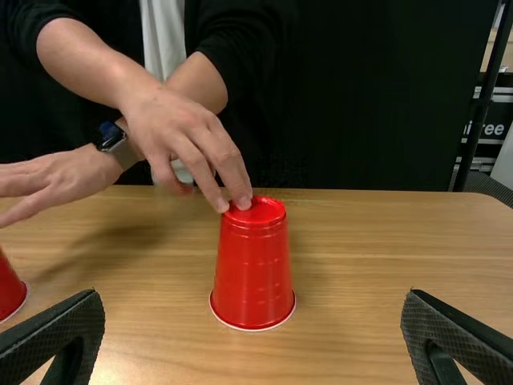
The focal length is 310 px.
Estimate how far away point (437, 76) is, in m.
0.818
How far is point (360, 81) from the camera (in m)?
0.806
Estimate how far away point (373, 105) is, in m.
0.834
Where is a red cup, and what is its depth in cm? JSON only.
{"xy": [252, 297], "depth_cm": 29.5}
